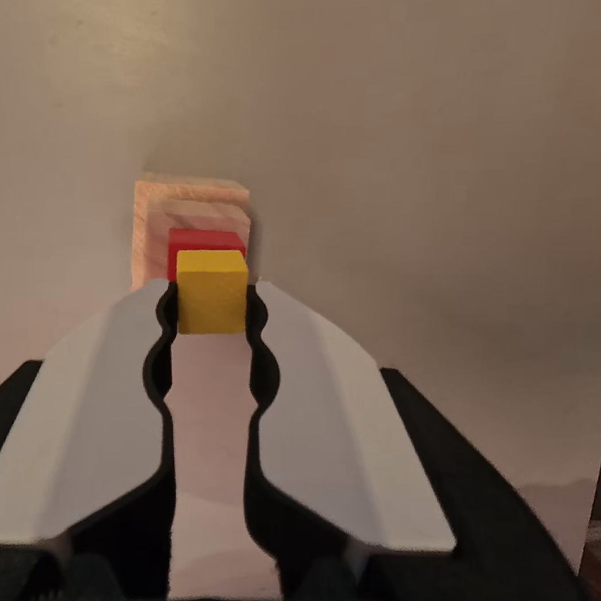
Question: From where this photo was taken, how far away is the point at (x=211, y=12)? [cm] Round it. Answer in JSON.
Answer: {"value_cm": 22}

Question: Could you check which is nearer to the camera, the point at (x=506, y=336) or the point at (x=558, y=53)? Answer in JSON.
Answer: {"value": "point at (x=558, y=53)"}

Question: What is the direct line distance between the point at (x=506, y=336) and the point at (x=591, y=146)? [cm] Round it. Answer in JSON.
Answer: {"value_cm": 12}

